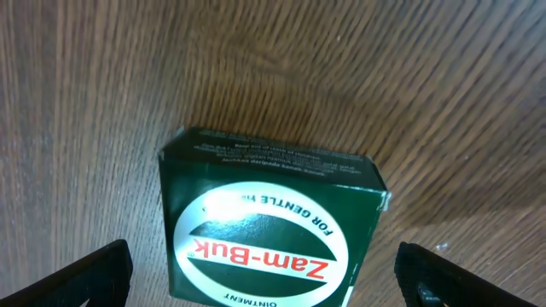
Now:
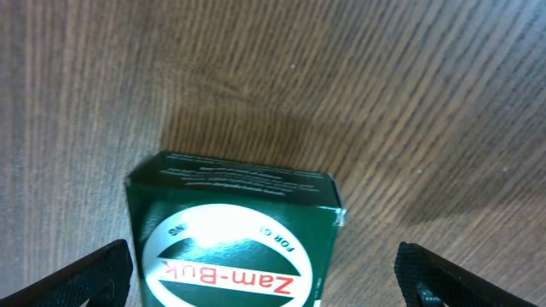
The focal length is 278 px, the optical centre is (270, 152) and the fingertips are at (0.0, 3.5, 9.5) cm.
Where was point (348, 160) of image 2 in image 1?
[389, 143]
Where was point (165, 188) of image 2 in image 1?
[200, 163]
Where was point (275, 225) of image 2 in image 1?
[314, 207]
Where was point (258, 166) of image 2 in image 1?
[293, 146]
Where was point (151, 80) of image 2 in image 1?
[185, 51]
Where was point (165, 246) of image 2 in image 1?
[197, 224]
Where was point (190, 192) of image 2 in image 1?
[226, 168]
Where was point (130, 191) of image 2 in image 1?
[164, 165]
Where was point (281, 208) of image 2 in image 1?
[322, 189]
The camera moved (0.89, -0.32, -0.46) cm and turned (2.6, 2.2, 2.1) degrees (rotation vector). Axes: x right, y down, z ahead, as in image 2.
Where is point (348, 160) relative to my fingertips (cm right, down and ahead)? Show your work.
Match in image 1: (389, 143)
Lens distortion: small
Corrected for the turn = (389, 143) rotated by (-2.6, -2.2, -2.1) degrees = (376, 152)
Parallax in x = 376 - 348 = 28 px
Pixels from centre = 376 - 270 = 106 px
Depth = (focal length × move right - pixels from centre × move ahead) / parallax = (278 × 0.89 - 106 × (-0.46)) / 28 = (247.42 - (-48.76)) / 28 = 296.18 / 28 = 10.6 cm
Right of the camera = (x - centre x) × depth / focal length = (348 - 270) × 10.6 / 278 = 3.0 cm
Down from the camera = (y - centre y) × depth / focal length = (160 - 152) × 10.6 / 278 = 0.3 cm
Offset = (right, down, depth) - fingertips = (3.0, 0.3, 10.6) - (0.0, 3.5, 9.5) = (3.0, -3.2, 1.1) cm
Would the fingertips close on that exact spot? no
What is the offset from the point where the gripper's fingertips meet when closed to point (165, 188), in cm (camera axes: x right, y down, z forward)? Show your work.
Match in image 1: (200, 163)
Lens distortion: small
Corrected for the turn = (200, 163) rotated by (-2.6, -2.2, -2.1) degrees = (189, 179)
Parallax in x = 189 - 165 = 24 px
Pixels from centre = 189 - 270 = -81 px
Depth = (focal length × move right - pixels from centre × move ahead) / parallax = (278 × 0.89 - (-81) × (-0.46)) / 24 = (247.42 - 37.26) / 24 = 210.16 / 24 = 8.8 cm
Right of the camera = (x - centre x) × depth / focal length = (165 - 270) × 8.8 / 278 = -3.3 cm
Down from the camera = (y - centre y) × depth / focal length = (188 - 152) × 8.8 / 278 = 1.1 cm
Offset = (right, down, depth) - fingertips = (-3.3, 1.1, 8.8) - (0.0, 3.5, 9.5) = (-3.3, -2.4, -0.7) cm
Would the fingertips close on that exact spot? no
